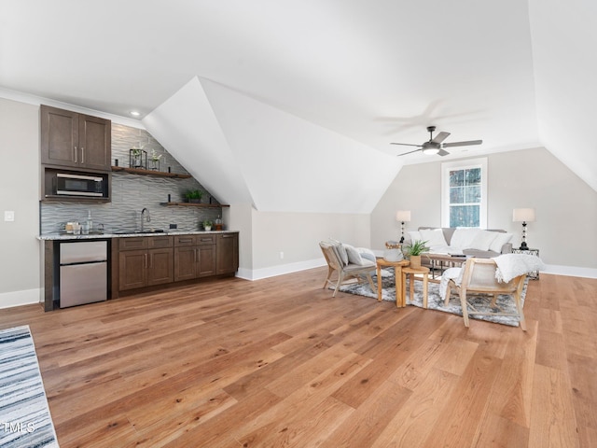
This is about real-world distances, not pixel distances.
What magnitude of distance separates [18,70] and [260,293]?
12.8 ft

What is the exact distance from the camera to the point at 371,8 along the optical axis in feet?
7.07

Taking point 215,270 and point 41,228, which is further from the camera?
point 215,270

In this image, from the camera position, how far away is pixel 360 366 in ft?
7.14

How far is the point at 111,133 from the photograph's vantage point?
4.41 meters

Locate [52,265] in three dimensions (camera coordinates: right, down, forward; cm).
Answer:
(-307, 52, 356)

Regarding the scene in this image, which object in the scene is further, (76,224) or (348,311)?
(76,224)

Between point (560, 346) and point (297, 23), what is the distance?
355 cm

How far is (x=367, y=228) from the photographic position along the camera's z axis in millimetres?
8516

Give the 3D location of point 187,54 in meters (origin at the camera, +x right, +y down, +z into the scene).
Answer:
(-1.11, -1.69, 2.84)

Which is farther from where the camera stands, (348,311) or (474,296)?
(474,296)

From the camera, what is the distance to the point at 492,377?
79.6 inches

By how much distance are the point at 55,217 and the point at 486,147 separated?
8036mm

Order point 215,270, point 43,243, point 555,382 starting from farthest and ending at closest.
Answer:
point 215,270 → point 43,243 → point 555,382

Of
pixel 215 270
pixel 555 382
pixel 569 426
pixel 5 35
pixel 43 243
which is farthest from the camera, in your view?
pixel 215 270

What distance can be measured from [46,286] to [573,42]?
5611 millimetres

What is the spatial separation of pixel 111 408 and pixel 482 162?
25.3 ft

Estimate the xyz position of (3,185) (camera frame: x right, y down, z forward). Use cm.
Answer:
(-377, -49, 364)

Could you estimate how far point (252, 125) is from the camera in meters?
4.13

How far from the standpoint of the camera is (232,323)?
10.1ft

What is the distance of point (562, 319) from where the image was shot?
3.15 m

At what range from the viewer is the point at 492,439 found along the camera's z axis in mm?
1456

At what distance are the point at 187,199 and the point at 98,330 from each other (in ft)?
9.77
